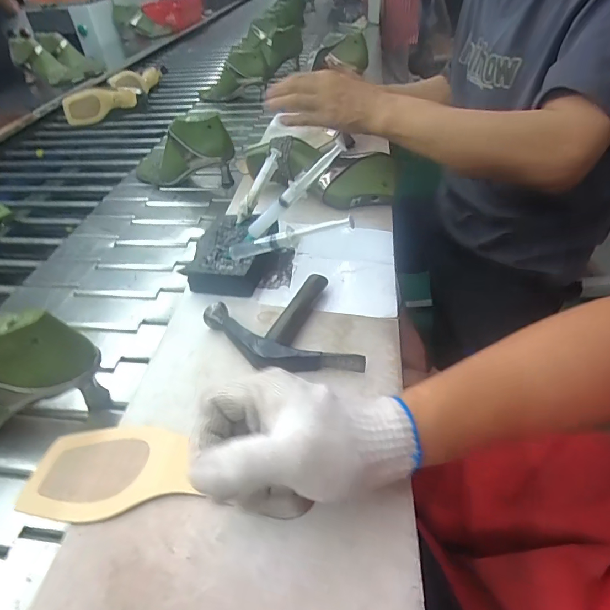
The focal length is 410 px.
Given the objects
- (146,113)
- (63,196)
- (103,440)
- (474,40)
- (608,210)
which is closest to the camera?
(103,440)

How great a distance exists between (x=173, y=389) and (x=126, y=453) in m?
0.069

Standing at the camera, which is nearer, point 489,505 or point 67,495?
point 67,495

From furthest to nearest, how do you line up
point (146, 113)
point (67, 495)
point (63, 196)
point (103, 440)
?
point (146, 113)
point (63, 196)
point (103, 440)
point (67, 495)

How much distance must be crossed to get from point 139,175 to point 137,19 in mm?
1565

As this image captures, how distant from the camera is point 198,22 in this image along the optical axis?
2414 mm

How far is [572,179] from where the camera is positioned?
52.8cm

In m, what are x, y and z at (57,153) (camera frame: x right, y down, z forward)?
(-0.616, -0.379, 1.028)

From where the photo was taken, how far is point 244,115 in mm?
1127

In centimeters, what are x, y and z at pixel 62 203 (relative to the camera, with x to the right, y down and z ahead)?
(-48.1, -20.1, 81.9)

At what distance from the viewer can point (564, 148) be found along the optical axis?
500 millimetres

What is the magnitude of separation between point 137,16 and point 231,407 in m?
2.278

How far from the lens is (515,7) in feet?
1.989

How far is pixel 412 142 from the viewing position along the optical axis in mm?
550

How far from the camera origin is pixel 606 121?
48.5cm

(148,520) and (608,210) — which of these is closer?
(148,520)

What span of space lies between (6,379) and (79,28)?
205.5 centimetres

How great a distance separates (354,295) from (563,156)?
1.025 ft

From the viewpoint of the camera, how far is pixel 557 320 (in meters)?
0.329

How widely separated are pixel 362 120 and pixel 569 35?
266 mm

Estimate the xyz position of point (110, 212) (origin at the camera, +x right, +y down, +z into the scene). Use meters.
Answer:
(-0.364, -0.173, 0.770)

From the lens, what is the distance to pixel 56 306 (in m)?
0.577

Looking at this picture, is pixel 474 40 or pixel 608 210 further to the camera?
pixel 474 40
